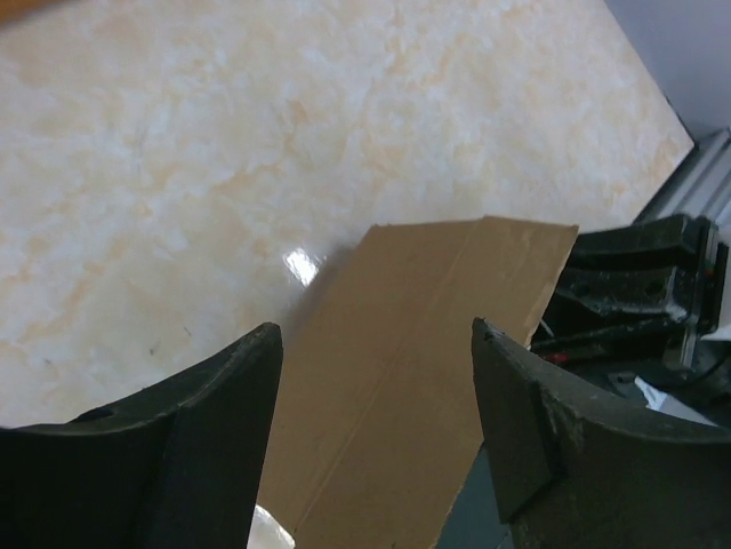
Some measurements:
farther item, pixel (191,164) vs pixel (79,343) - pixel (191,164)
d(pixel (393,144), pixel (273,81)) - 4 inches
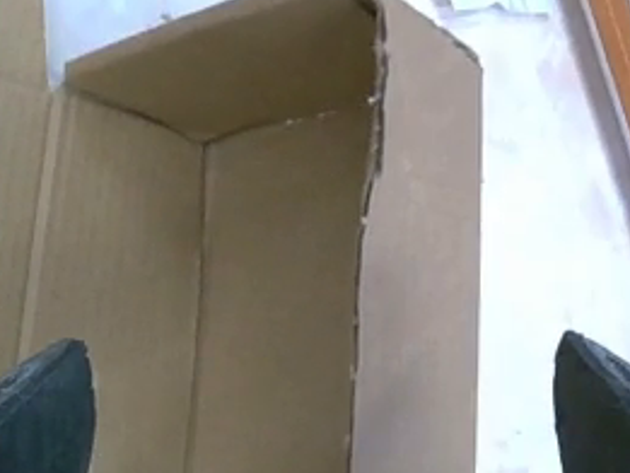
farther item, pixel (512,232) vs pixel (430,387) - pixel (512,232)
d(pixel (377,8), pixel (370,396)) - 3 inches
